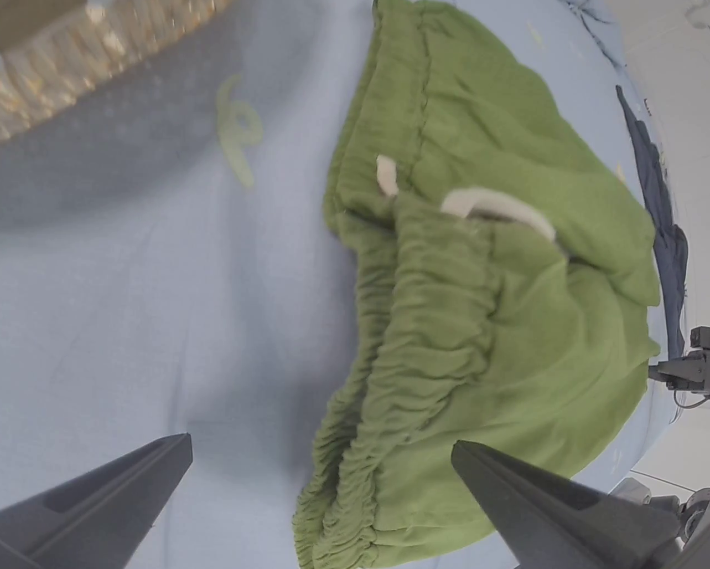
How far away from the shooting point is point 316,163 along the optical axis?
0.124 m

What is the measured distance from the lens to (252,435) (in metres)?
0.100

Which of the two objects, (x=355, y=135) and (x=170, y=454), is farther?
(x=355, y=135)

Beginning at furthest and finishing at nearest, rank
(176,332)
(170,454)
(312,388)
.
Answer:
(312,388) → (176,332) → (170,454)

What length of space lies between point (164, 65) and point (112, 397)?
0.481ft

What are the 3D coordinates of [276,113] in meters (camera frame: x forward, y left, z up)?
(0.118, 0.034, 0.079)

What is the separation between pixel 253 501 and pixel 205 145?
0.497 ft

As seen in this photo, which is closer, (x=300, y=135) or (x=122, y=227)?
(x=122, y=227)

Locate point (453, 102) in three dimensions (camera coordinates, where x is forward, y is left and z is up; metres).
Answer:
(0.149, -0.059, 0.105)

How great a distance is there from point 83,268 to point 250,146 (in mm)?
84

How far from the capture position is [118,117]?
0.285 feet

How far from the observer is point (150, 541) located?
0.072 meters

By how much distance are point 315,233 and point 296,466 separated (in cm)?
10.1

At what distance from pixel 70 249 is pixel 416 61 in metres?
0.197

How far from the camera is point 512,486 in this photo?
63mm

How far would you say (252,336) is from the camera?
105 mm

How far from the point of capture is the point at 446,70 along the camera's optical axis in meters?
0.151

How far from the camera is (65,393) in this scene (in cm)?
6.9

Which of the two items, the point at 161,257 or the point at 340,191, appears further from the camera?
the point at 340,191

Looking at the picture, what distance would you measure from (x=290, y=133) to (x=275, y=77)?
3.4cm

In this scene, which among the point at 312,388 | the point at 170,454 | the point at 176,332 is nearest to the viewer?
the point at 170,454

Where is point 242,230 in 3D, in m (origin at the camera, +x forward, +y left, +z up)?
(0.108, 0.044, 0.022)

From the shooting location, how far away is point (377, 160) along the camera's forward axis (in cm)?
12.0
